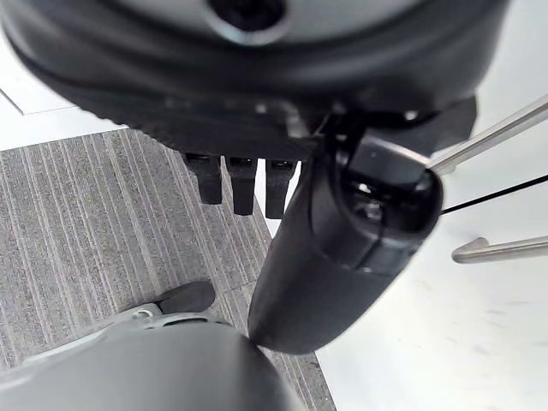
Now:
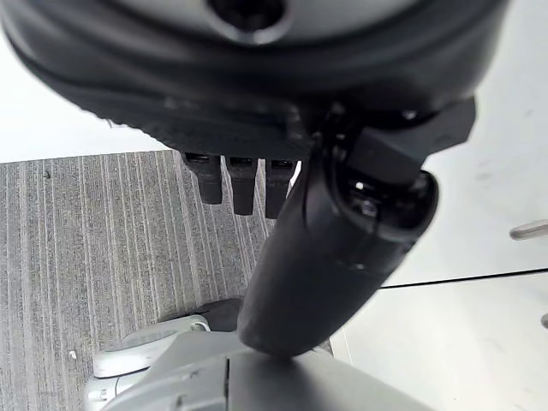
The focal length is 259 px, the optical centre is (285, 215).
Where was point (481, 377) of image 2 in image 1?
[411, 317]
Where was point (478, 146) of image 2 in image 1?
hidden
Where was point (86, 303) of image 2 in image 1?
[34, 310]
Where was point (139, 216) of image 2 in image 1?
[75, 210]
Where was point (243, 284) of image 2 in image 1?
[203, 266]
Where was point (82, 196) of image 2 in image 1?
[7, 196]
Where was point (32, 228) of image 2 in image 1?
out of view
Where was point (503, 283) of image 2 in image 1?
hidden
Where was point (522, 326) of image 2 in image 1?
[435, 265]
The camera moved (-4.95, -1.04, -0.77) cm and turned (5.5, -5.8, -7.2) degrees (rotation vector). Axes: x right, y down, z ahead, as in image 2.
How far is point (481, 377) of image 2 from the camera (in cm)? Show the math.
In image 1: (411, 317)
Lens distortion: small
Corrected for the turn = (411, 317) rotated by (-5.5, 5.8, 7.2) degrees = (435, 372)
Disparity in x = 435 − 481 = -46 px
Pixels from centre = 435 − 285 = 150 px
Depth = (focal length × move right − pixels from centre × move ahead) ÷ disparity = (259 × (-4.95) − 150 × (-0.77)) ÷ (-46) = (-1282.05 − (-115.5)) ÷ (-46) = -1166.55 ÷ (-46) = 25.4 cm
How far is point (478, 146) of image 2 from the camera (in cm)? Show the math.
In image 1: hidden, so can't triangulate
Depth ≈ 19.9 cm
